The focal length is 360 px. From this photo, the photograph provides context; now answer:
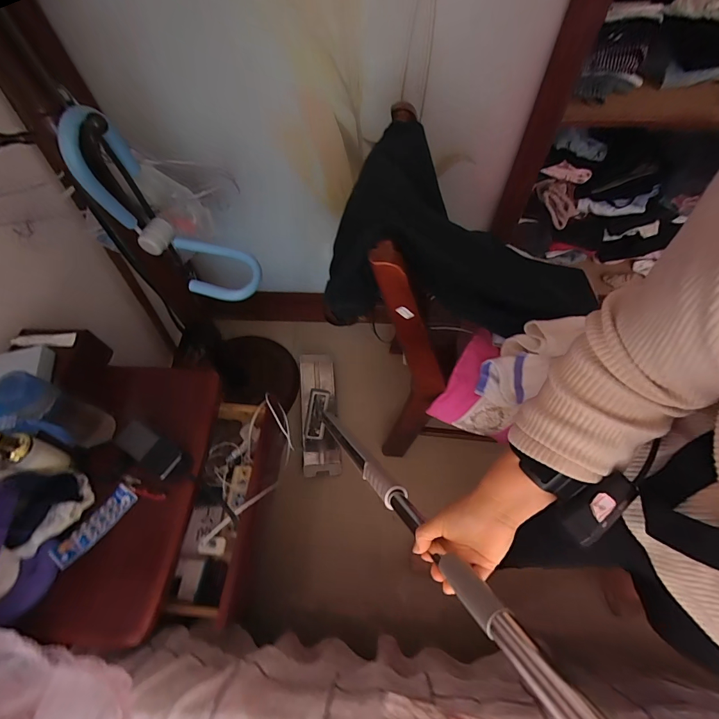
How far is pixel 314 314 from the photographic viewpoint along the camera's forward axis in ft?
4.94

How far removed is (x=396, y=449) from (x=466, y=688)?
646 mm

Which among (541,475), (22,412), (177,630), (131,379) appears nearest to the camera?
(541,475)

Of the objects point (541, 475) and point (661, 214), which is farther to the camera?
point (661, 214)

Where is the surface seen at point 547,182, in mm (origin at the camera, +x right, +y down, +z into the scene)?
(652, -615, 1255)

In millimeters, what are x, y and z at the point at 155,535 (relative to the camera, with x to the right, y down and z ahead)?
(-416, 358, 737)

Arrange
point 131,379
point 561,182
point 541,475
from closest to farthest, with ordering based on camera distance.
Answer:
point 541,475 < point 131,379 < point 561,182

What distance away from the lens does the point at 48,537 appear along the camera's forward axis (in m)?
0.59

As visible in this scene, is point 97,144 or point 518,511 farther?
point 97,144

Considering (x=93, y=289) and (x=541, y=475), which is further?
(x=93, y=289)

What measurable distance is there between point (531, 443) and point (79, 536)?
2.375ft

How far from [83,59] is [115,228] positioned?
38.8cm

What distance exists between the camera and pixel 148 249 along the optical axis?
27.73 inches

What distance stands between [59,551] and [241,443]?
36.7 cm

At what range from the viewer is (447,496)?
117.7cm

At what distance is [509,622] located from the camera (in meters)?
0.30

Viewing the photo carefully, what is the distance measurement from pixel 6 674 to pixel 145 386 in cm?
45.9

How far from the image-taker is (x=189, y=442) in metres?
0.79

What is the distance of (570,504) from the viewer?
0.33 m

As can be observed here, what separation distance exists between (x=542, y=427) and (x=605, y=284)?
1398 mm

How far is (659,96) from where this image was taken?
92.8 cm

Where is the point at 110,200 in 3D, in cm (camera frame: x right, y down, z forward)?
(-42.0, -26.7, 61.0)

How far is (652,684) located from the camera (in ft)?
1.99
